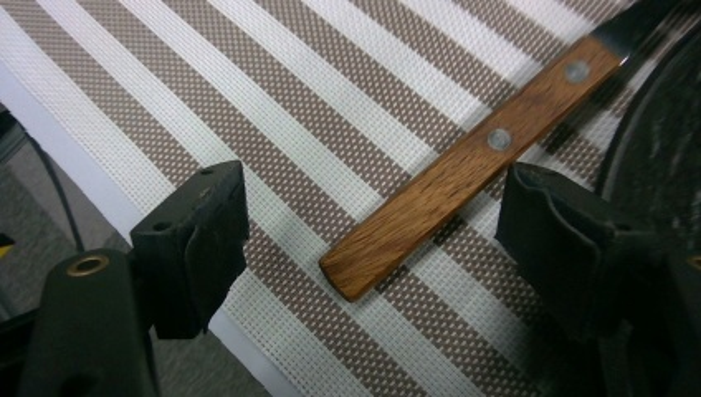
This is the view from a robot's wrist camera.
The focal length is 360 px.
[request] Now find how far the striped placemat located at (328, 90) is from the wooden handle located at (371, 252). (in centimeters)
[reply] Approximately 5.8 centimeters.
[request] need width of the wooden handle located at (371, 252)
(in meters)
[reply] Approximately 0.015 meters.
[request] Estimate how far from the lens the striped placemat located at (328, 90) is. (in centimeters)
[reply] Approximately 12.3 centimeters.
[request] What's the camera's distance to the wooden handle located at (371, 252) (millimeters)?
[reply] Approximately 103 millimeters.
